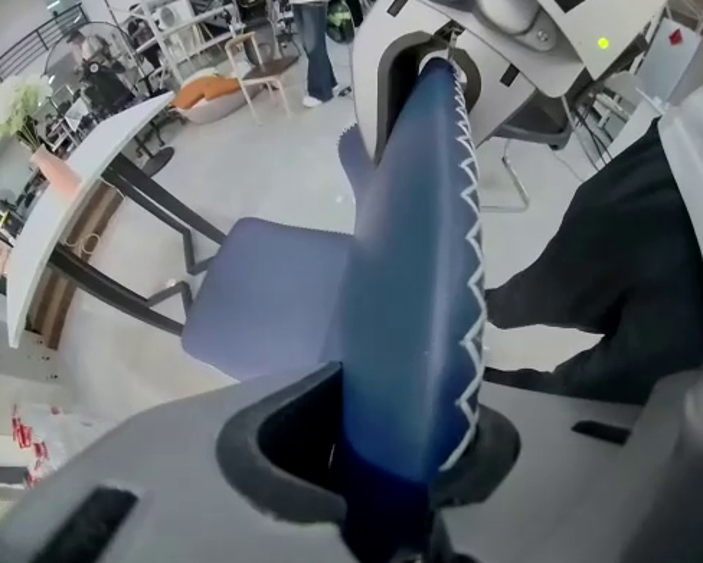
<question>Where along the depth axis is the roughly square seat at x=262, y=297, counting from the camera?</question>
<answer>464 mm</answer>
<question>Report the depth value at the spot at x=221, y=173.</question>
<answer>1293 mm</answer>
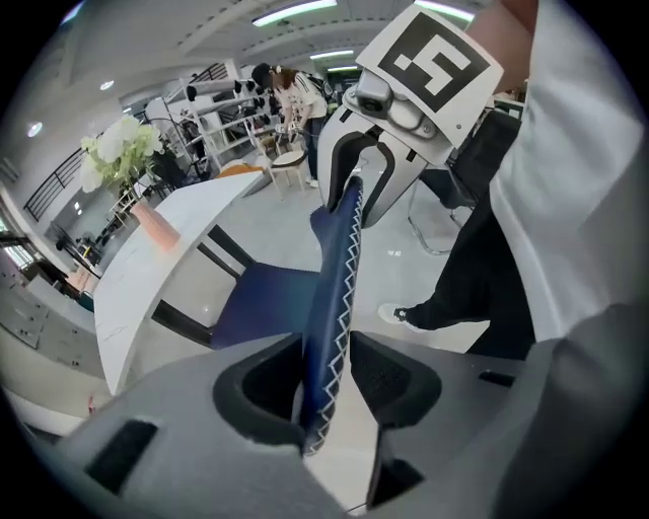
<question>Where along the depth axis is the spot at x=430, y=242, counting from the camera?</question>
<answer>1107 mm</answer>
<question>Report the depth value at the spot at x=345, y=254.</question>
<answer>103 mm</answer>
